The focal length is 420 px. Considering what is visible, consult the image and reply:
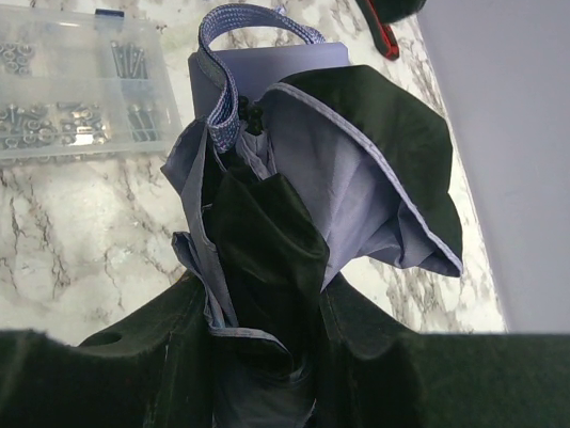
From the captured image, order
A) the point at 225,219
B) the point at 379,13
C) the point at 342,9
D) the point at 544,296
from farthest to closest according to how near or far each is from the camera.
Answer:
1. the point at 342,9
2. the point at 544,296
3. the point at 379,13
4. the point at 225,219

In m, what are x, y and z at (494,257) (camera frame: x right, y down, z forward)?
(0.333, 0.069, 0.663)

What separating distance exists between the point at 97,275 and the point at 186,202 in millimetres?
296

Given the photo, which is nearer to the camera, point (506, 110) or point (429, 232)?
point (429, 232)

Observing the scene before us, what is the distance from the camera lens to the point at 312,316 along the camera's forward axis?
0.299ft

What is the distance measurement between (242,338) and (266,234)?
21mm

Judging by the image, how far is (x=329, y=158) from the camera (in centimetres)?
8.6

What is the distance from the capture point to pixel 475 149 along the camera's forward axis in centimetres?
69.0

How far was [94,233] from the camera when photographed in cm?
37.0

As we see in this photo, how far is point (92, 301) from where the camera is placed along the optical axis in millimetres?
353

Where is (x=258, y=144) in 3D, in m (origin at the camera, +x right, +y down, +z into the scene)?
(-0.006, -0.016, 0.099)

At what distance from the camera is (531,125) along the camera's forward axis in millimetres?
612

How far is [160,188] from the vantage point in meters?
0.41

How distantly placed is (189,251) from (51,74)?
0.37 meters

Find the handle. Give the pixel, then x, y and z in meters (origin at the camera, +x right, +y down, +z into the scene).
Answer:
[225,73], at (-0.016, -0.037, 0.110)

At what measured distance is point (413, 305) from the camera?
21.45 inches

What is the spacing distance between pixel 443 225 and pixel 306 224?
0.109 feet

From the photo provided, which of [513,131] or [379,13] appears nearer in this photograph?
[379,13]
